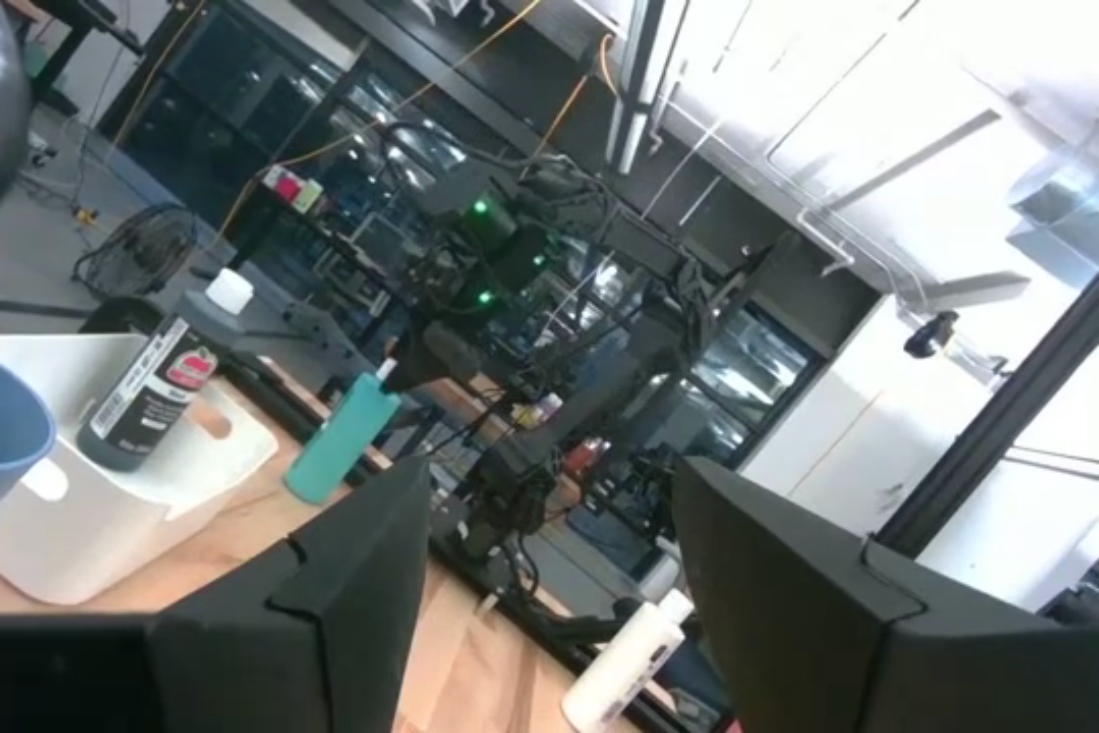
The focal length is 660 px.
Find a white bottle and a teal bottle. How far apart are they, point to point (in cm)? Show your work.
White bottle: pixel (625, 668), depth ≈ 63.3 cm
Teal bottle: pixel (367, 408), depth ≈ 65.2 cm
Offset in the image plane ≈ 35.5 cm
Depth offset = 65.2 - 63.3 = 1.9 cm
Distance = √(offset in the image plane² + depth offset²) = √(35.5² + 1.9²) = 35.6 cm
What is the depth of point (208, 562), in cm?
46.6
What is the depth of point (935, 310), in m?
4.217
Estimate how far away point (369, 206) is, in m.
4.395
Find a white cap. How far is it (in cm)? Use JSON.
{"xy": [230, 292], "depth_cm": 47.2}
